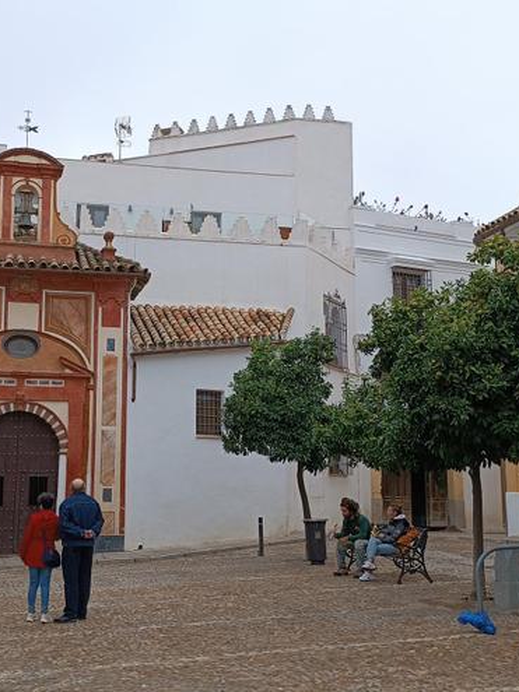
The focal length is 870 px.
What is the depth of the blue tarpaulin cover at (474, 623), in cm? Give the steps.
Opposite edges: (459, 613), (496, 631)
Real span ~ 40.6 cm
Span in pixels = sqrt((496 - 459)**2 + (631 - 613)**2) = 41 px
Depth = focal length * real span / span in pixels = 870 * 40.6 / 41 = 861.5 cm
